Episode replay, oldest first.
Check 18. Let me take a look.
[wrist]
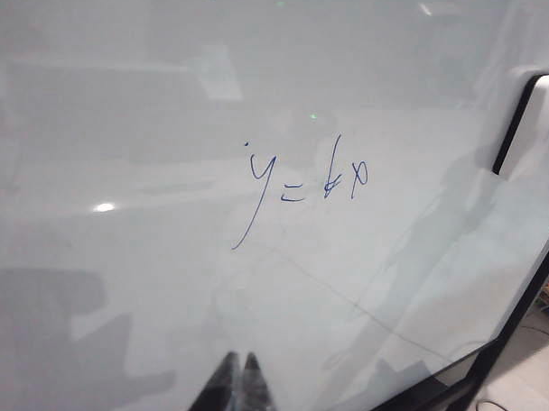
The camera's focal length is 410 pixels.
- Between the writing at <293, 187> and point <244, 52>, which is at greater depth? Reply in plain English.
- Looks like the writing at <293, 187>.
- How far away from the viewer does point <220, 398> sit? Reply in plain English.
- 8.1 cm or so.
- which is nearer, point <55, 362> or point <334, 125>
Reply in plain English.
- The closer one is point <55, 362>.
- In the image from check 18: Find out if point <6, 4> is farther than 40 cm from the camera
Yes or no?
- no
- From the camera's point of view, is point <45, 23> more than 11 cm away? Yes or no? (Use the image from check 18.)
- yes
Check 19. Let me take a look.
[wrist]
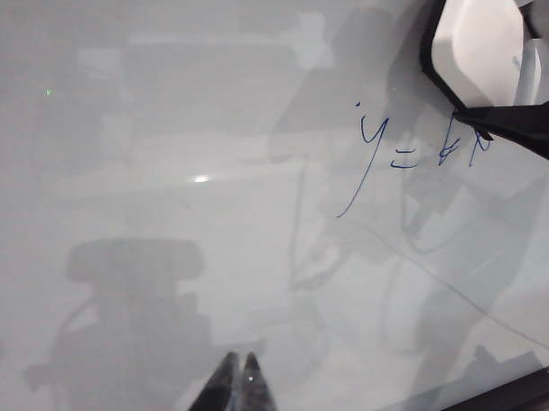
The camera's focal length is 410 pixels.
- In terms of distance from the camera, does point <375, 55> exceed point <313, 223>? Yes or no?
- no
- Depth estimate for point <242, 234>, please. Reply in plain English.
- Maybe 26.7 cm.
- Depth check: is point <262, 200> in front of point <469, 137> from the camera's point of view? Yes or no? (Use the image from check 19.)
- yes
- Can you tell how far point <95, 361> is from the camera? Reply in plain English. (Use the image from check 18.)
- Somewhere near 27.9 cm.
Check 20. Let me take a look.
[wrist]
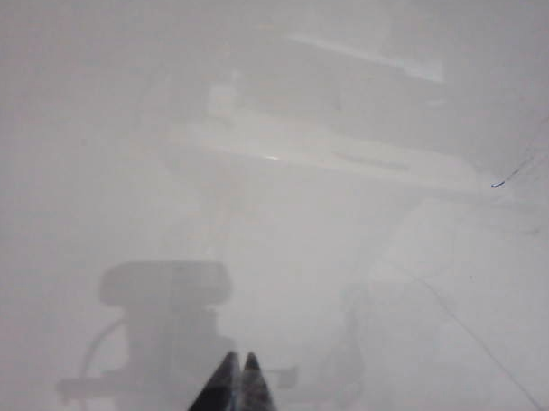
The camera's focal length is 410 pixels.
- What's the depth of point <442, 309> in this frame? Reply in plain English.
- About 25.8 cm.
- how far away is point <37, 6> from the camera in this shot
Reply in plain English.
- Point <37, 6> sits about 17.1 cm away.
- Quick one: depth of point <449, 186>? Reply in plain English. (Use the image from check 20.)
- That's 23.1 cm.
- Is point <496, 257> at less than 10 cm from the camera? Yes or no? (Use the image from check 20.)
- no
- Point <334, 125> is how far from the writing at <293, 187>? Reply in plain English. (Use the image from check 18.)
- They're about 5.5 cm apart.
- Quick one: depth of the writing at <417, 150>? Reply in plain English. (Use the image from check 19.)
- It's about 28.7 cm away.
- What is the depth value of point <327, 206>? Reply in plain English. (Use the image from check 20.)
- Estimated at 22.3 cm.
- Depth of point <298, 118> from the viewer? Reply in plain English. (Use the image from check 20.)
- 20.1 cm or so.
